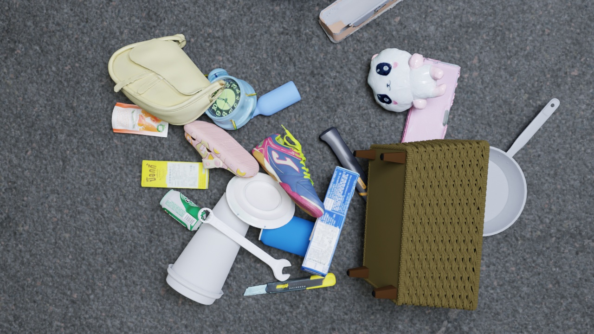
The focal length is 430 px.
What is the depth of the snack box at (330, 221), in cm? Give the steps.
Opposite edges: (346, 169), (312, 273)
True size across the view ≈ 22.9 cm
Size in the image = √((346 - 312)² + (273 - 169)²) = 109 px
Distance from the camera = focal length × true size / size in the image = 430 × 22.9 / 109 = 90.3 cm
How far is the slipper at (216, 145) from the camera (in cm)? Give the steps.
Opposite edges: (189, 122), (247, 177)
True size across the view ≈ 17.6 cm
Size in the image = √((247 - 189)² + (177 - 122)²) = 80 px
Distance from the camera = focal length × true size / size in the image = 430 × 17.6 / 80 = 94.6 cm
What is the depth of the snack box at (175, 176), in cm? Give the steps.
Opposite edges: (141, 173), (208, 176)
True size across the view ≈ 15.4 cm
Size in the image = √((208 - 141)² + (176 - 173)²) = 67 px
Distance from the camera = focal length × true size / size in the image = 430 × 15.4 / 67 = 98.8 cm
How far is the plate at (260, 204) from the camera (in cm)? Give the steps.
Opposite edges: (226, 201), (293, 202)
True size across the view ≈ 14.4 cm
Size in the image = √((293 - 226)² + (202 - 201)²) = 67 px
Distance from the camera = focal length × true size / size in the image = 430 × 14.4 / 67 = 92.4 cm
